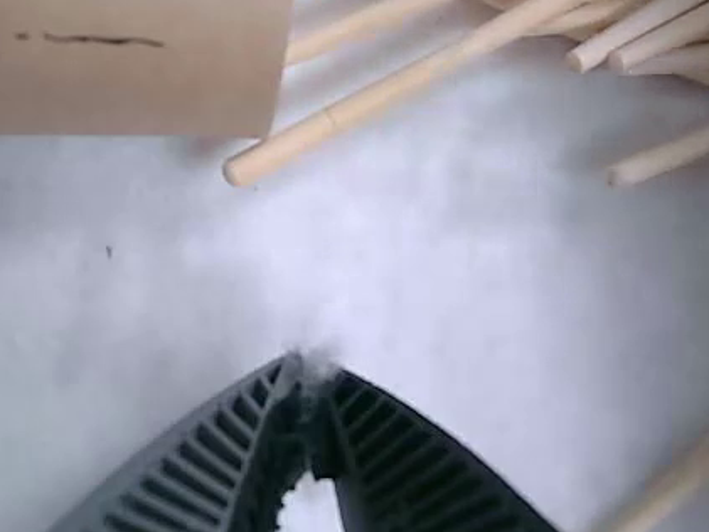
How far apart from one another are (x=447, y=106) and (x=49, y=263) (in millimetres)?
89

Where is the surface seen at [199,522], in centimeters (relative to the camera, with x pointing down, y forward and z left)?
(3.1, 9.3, 1.9)

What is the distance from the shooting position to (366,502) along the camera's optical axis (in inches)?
3.95

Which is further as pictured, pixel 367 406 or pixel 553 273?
pixel 553 273

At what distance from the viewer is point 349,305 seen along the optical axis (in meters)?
0.158

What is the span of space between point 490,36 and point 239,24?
6.3 centimetres

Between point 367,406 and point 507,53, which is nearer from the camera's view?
point 367,406

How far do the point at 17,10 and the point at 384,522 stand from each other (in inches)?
3.17

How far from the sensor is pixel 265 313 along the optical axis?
0.157 metres

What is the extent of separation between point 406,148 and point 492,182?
0.020 m

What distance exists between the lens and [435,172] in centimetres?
16.2

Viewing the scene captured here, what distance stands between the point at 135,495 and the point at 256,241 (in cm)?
7.1

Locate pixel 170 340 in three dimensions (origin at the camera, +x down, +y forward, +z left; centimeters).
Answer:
(1.5, 15.5, 3.7)

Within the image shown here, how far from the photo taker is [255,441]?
0.359ft

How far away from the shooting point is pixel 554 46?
0.165 meters

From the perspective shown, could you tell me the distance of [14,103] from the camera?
0.355 ft

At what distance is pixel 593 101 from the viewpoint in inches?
6.50

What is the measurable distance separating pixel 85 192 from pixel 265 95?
0.055 m

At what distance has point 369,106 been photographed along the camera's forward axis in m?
0.148

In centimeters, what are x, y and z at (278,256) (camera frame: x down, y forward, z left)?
(-0.2, 15.8, 1.6)
